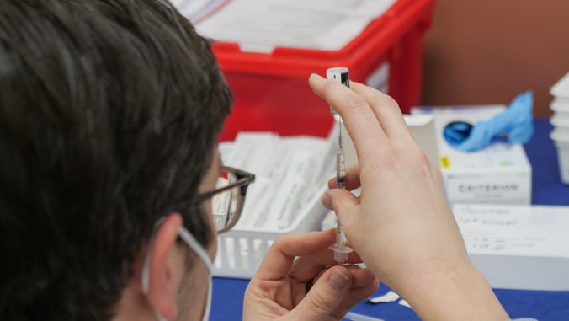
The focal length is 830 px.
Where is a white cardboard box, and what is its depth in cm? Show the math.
Pixel: (481, 165)
Endpoints: (428, 108), (521, 204)
Size in pixels = √((521 − 428)² + (204 − 108)²) = 134 px
True size ≈ 15.0 cm
Distance from the camera = focal length × true size / size in pixels = 830 × 15.0 / 134 = 92.9 cm
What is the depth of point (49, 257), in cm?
55.6
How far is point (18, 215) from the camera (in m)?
0.540
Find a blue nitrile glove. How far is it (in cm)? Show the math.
Pixel: (502, 125)
Endpoints: (456, 148), (533, 107)
Size in pixels = √((533 − 456)² + (148 − 107)²) = 87 px
True size ≈ 10.5 cm
Distance from the camera = focal length × true size / size in pixels = 830 × 10.5 / 87 = 100.2 cm
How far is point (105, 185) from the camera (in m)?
0.555
